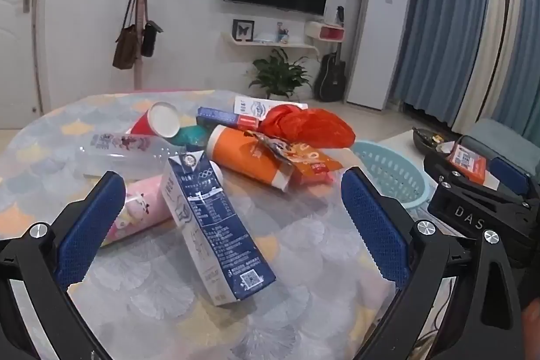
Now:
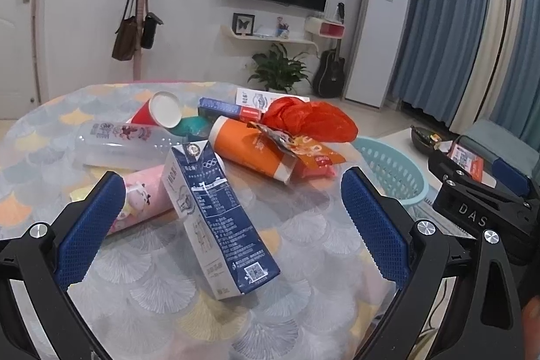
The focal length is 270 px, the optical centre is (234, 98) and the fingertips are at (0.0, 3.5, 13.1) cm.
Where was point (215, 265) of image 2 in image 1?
[212, 272]
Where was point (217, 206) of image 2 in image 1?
[213, 215]
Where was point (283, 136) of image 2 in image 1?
[280, 143]
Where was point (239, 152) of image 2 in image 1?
[237, 160]
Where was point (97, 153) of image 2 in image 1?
[98, 163]
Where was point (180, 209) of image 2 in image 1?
[178, 218]
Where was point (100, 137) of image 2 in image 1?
[100, 147]
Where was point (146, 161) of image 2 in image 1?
[146, 170]
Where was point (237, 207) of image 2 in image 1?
[232, 216]
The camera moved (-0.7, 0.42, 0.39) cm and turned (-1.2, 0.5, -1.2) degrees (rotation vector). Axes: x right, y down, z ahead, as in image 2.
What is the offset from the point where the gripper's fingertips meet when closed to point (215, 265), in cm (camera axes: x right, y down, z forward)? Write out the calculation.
Same point in image 1: (212, 272)
Lens distortion: too large to triangulate
Depth by eye ≈ 17.4 cm
Right of the camera ≈ -1.4 cm
Down from the camera ≈ 12.6 cm
From the fingertips = (right, down, depth) − fingertips = (-1.4, 12.6, 17.4) − (0.0, 3.5, 13.1) = (-1.4, 9.1, 4.3) cm
Is that point where the fingertips would close? no
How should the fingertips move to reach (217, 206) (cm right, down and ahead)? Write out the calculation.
Same point in image 1: (213, 215)
Lens distortion: small
Without the rotation = (213, 215) rotated by (1.2, -0.5, 1.2) degrees = (208, 208)
Parallax in x = 208 − 217 = -9 px, too small to triangulate
Depth by eye ≈ 19.6 cm
Right of the camera ≈ -1.3 cm
Down from the camera ≈ 8.3 cm
From the fingertips = (right, down, depth) − fingertips = (-1.3, 8.3, 19.6) − (0.0, 3.5, 13.1) = (-1.3, 4.8, 6.5) cm
Is that point where the fingertips would close? no
